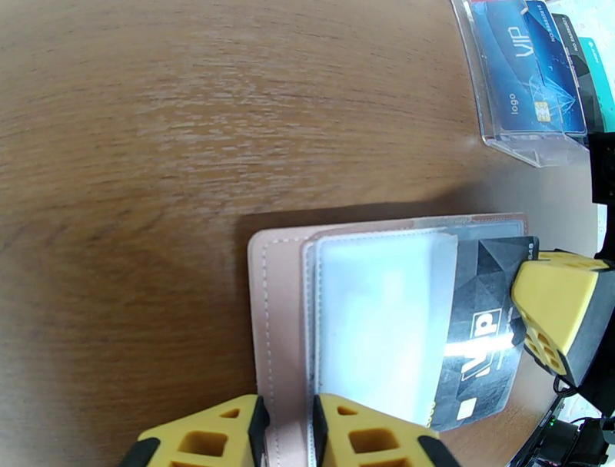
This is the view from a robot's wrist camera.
- When the gripper slides sideways to push the black VIP credit card at (x=480, y=338), which side of the gripper leads, left or right, from the camera's view?
A: left
B: right
- B: right
- Seen through the back of a slide of this image, which side holds the black VIP credit card at (x=480, y=338), right or left?
A: right
B: left
- B: left
